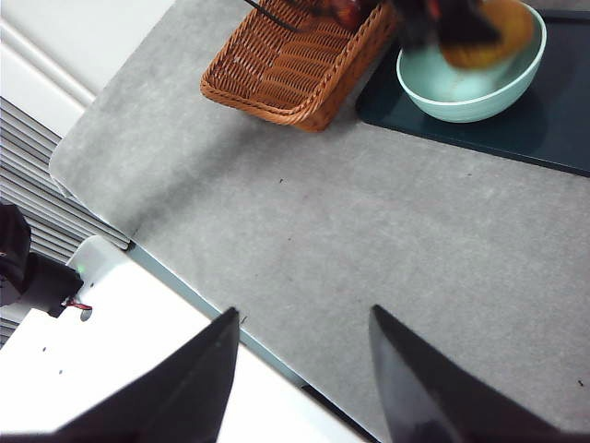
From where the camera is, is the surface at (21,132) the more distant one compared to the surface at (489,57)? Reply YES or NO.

YES

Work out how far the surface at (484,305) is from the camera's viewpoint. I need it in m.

0.315 m

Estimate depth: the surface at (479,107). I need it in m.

0.338 m

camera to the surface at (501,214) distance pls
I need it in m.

0.340 m

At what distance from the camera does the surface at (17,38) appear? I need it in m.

1.112 m

